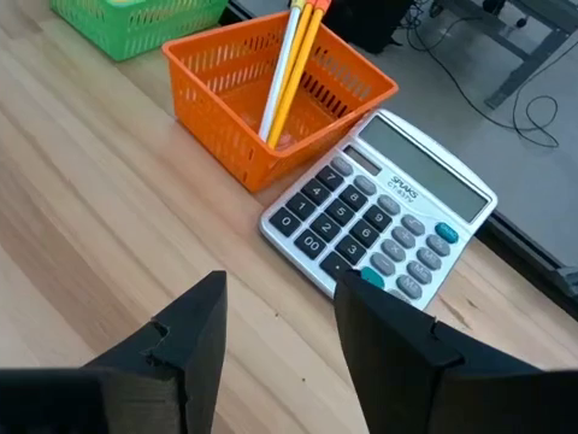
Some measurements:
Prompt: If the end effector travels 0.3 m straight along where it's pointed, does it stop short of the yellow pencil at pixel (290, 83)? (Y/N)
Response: N

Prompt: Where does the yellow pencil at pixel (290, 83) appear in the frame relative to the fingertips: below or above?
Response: In the frame, the yellow pencil at pixel (290, 83) is above the fingertips.

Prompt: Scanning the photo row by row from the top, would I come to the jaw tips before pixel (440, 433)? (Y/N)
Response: Y.

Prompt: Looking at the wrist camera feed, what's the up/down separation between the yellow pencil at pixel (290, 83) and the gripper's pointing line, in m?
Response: 0.047 m up relative to the gripper axis.

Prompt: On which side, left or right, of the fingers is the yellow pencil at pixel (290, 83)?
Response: It's right for the yellow pencil at pixel (290, 83).

